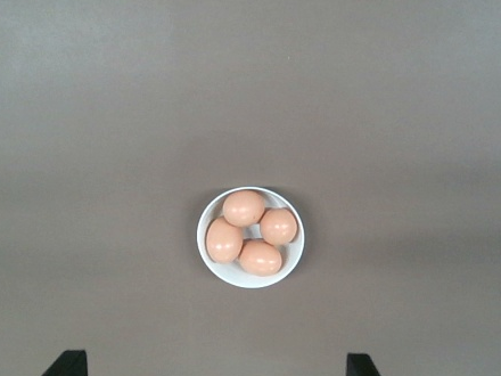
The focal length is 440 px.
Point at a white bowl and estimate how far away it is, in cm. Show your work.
Location: (230, 274)
Endpoints: (197, 237), (304, 237)
Apparent size = 304 - 197 = 107 px
True size ≈ 12.0 cm
Distance from the camera = focal length * true size / apparent size = 440 * 12.0 / 107 = 49.3 cm
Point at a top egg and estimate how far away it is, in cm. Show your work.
Location: (243, 209)
Endpoints: (223, 208), (264, 208)
Apparent size = 264 - 223 = 41 px
True size ≈ 4.5 cm
Distance from the camera = focal length * true size / apparent size = 440 * 4.5 / 41 = 48.3 cm
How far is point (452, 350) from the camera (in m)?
0.567
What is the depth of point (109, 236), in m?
0.552
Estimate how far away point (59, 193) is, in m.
0.541
